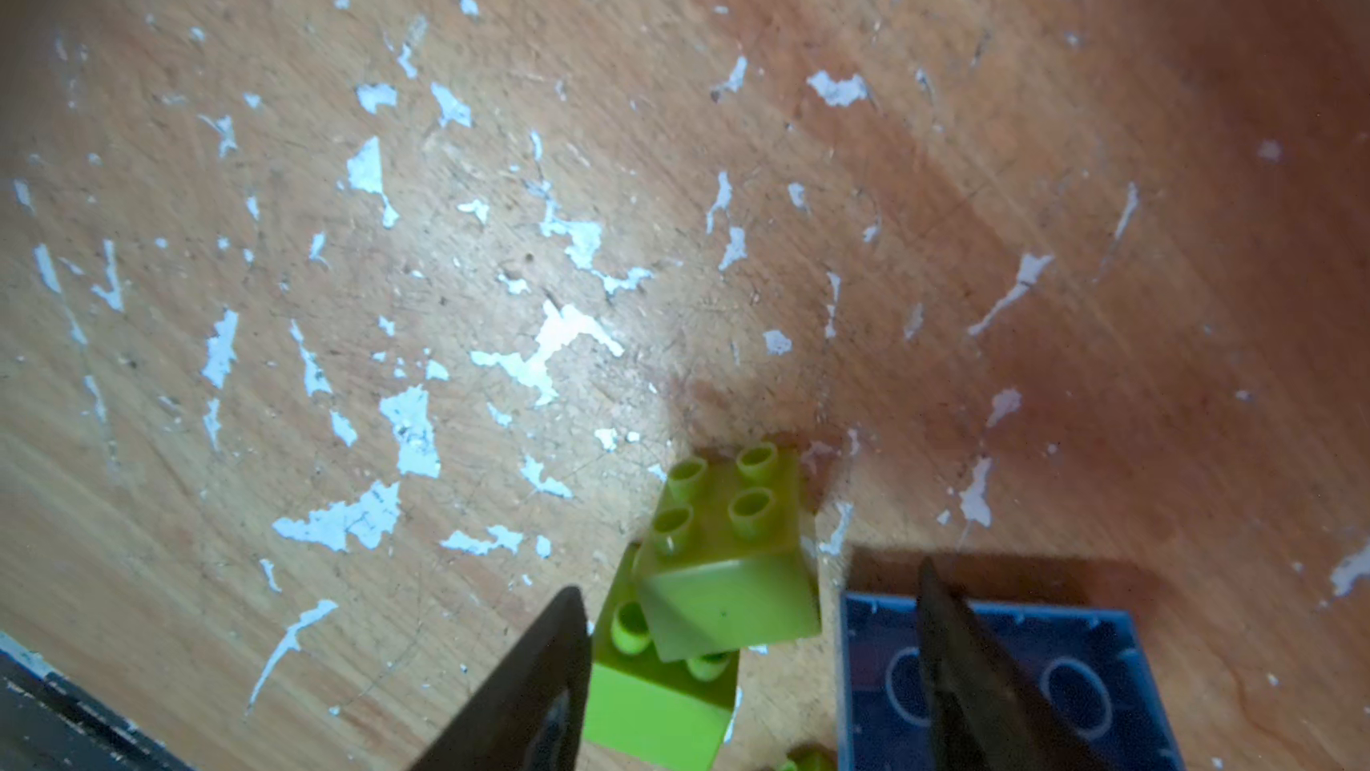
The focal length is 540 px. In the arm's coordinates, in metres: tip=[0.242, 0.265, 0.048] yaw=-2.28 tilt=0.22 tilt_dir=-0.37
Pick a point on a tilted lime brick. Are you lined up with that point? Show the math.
Tilted lime brick: at (724, 587)
Spot straight below the gripper: (758, 596)
Gap right in the image ≈ -0.006 m
Gap up in the image ≈ 0.001 m
Image right, in the arm's axes = (cos(yaw), sin(yaw)) = (cos(-2.28), sin(-2.28)) = (-0.651, -0.759)
Image up, in the arm's axes = (-sin(yaw), cos(yaw)) = (0.759, -0.651)
Move = gap right × image right + gap up × image up = -0.006 × (-0.651, -0.759) + 0.001 × (0.759, -0.651) = (0.005, 0.004) m
Goal = tip + move = (0.242, 0.265) + (0.005, 0.004) = (0.247, 0.269) m
Length of the move = √(0.005² + 0.004²) = 0.006 m
Lined up (within 0.02 m)? 0.006 < 0.02, so yes
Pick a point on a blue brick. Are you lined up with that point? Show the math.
Blue brick: at (873, 671)
Spot straight below the gripper: (758, 596)
Gap right in the image ≈ 0.024 m
Gap up in the image ≈ -0.027 m
Image right, in the arm's axes = (cos(yaw), sin(yaw)) = (cos(-2.28), sin(-2.28)) = (-0.651, -0.759)
Image up, in the arm's axes = (-sin(yaw), cos(yaw)) = (0.759, -0.651)
Move = gap right × image right + gap up × image up = 0.024 × (-0.651, -0.759) + (-0.027) × (0.759, -0.651) = (-0.036, -0.001) m
Goal = tip + move = (0.242, 0.265) + (-0.036, -0.001) = (0.206, 0.264) m
Length of the move = √((-0.036)² + (-0.001)²) = 0.036 m
Lined up (within 0.02 m)? 0.036 ≥ 0.02, so no
